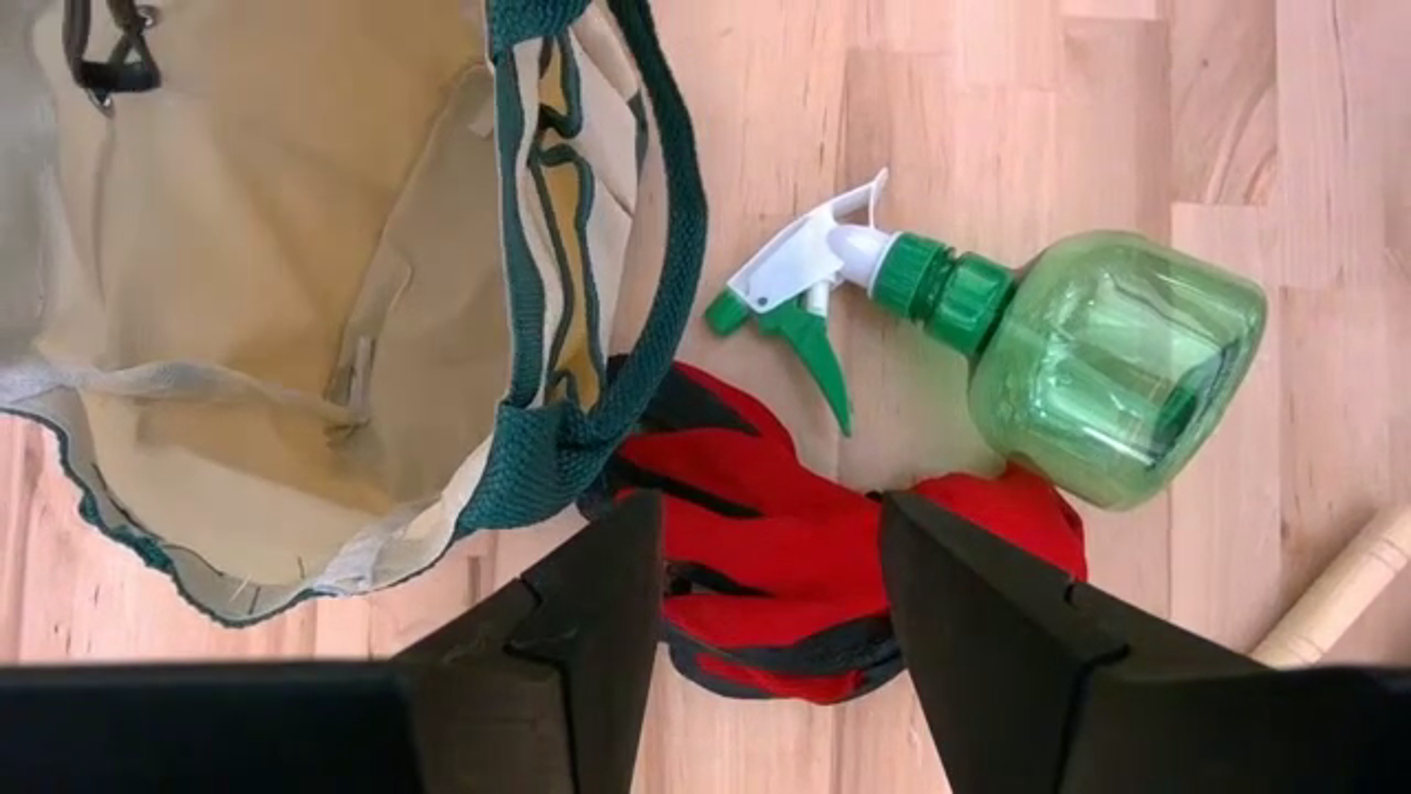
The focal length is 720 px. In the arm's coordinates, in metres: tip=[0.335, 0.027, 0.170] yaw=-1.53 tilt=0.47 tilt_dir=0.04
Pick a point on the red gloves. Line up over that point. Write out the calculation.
Red gloves: at (772, 541)
Spot straight below the gripper: (744, 511)
Offset right in the image ≈ 0.009 m
Offset up in the image ≈ -0.009 m
Image right, in the arm's axes = (cos(yaw), sin(yaw)) = (cos(-1.53), sin(-1.53)) = (0.041, -0.999)
Image up, in the arm's axes = (-sin(yaw), cos(yaw)) = (0.999, 0.041)
Move = offset right × image right + offset up × image up = 0.009 × (0.041, -0.999) + (-0.009) × (0.999, 0.041) = (-0.009, -0.009) m
Goal = tip + move = (0.335, 0.027) + (-0.009, -0.009) = (0.326, 0.018) m
Length of the move = √((-0.009)² + (-0.009)²) = 0.013 m
Lined up before the move (within 0.02 m)? 0.013 < 0.02, so yes
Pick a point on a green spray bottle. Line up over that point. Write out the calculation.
Green spray bottle: at (1103, 365)
Spot straight below the gripper: (744, 511)
Offset right in the image ≈ 0.114 m
Offset up in the image ≈ 0.045 m
Image right, in the arm's axes = (cos(yaw), sin(yaw)) = (cos(-1.53), sin(-1.53)) = (0.041, -0.999)
Image up, in the arm's axes = (-sin(yaw), cos(yaw)) = (0.999, 0.041)
Move = offset right × image right + offset up × image up = 0.114 × (0.041, -0.999) + 0.045 × (0.999, 0.041) = (0.050, -0.112) m
Goal = tip + move = (0.335, 0.027) + (0.050, -0.112) = (0.385, -0.085) m
Length of the move = √(0.050² + (-0.112)²) = 0.123 m
Lined up before the move (within 0.02 m)? 0.123 ≥ 0.02, so no
